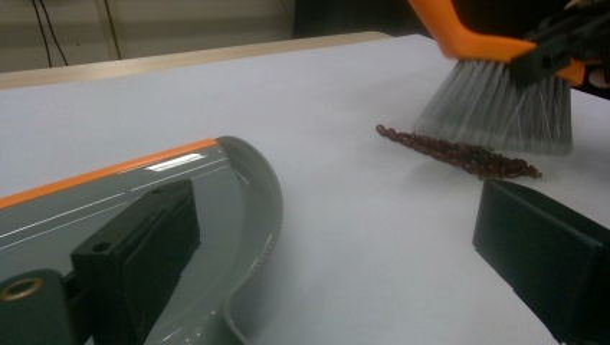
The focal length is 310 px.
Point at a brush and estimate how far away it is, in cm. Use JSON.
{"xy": [485, 111], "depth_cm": 22.5}
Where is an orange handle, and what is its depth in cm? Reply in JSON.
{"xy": [462, 43], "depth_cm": 21.0}
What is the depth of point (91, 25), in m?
1.143
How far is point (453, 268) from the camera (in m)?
0.186
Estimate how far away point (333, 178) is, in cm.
23.7
